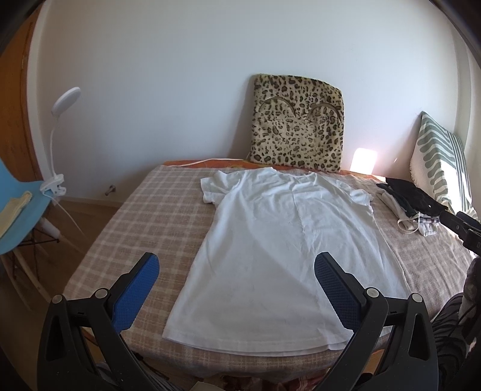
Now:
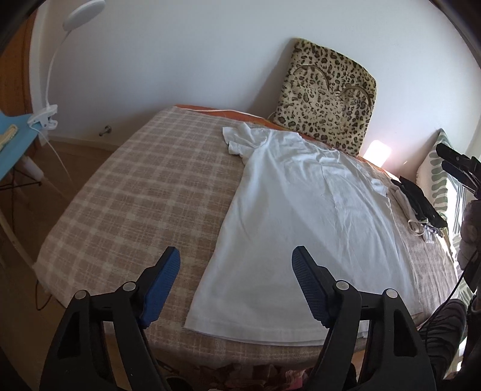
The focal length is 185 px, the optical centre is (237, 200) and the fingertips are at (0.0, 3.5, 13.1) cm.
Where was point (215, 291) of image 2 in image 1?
[185, 311]
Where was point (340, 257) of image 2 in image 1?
[303, 277]
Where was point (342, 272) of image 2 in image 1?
[303, 290]
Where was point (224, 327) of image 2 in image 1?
[190, 337]
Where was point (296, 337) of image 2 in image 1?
[251, 348]
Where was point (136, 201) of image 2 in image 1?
[132, 252]
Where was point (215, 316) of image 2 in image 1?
[184, 329]
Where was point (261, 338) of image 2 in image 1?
[220, 347]
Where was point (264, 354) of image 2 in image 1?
[223, 361]
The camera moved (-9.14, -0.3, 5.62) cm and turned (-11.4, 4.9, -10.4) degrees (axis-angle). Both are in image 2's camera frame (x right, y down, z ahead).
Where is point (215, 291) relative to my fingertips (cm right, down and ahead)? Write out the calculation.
Match in image 1: (185, 311)
Lens distortion: too large to triangulate
Estimated depth ≈ 17.6 cm
Right of the camera ≈ -2.3 cm
Down from the camera ≈ 9.5 cm
From the fingertips = (right, down, depth) - fingertips = (-2.3, 9.5, 17.6) - (0.0, 3.5, 13.1) = (-2.3, 6.0, 4.5) cm
Would closing now pinch that exact spot? no
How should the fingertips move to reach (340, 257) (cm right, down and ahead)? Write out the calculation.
Match in image 1: (303, 277)
Lens distortion: too large to triangulate
Estimated depth ≈ 23.2 cm
Right of the camera ≈ 15.0 cm
Down from the camera ≈ 8.3 cm
From the fingertips = (right, down, depth) - fingertips = (15.0, 8.3, 23.2) - (0.0, 3.5, 13.1) = (15.0, 4.8, 10.1) cm
Would closing now pinch that exact spot? no
